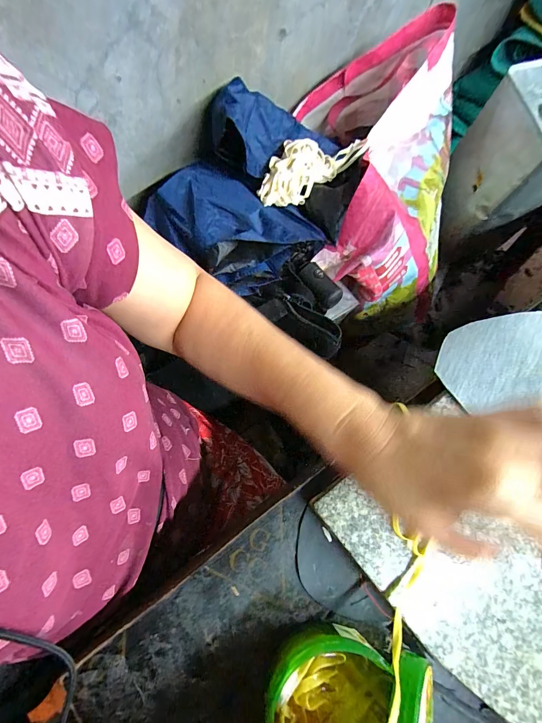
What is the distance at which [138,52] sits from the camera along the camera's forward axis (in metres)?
0.38

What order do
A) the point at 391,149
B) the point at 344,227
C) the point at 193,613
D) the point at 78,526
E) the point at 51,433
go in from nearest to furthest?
the point at 51,433 → the point at 78,526 → the point at 193,613 → the point at 344,227 → the point at 391,149

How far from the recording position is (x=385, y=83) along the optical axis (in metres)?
0.55

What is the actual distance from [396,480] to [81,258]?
22.7 cm

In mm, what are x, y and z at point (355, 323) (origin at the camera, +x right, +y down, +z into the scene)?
(157, -55, 656)

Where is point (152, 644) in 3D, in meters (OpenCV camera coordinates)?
(-0.100, 0.240, 0.212)

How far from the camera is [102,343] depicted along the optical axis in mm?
191

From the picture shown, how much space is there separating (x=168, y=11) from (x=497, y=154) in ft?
1.60

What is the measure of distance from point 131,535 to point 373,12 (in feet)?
2.42

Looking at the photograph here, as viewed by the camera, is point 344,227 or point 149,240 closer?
point 149,240

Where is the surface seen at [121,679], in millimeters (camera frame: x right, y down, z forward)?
(-122, 262, 199)

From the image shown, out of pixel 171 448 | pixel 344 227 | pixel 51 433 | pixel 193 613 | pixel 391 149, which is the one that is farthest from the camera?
pixel 391 149

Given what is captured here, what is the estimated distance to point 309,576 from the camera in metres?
0.25

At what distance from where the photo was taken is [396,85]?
0.54m

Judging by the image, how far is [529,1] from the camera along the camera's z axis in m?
0.71

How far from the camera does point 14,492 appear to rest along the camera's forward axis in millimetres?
153

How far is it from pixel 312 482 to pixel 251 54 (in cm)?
52.6

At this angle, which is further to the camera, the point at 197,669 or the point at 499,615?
the point at 499,615

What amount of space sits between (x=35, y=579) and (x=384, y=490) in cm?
22.6

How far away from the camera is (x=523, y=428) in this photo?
7.15 inches

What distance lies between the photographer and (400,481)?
7.03 inches

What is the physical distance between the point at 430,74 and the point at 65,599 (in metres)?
0.73

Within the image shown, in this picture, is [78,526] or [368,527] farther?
[368,527]
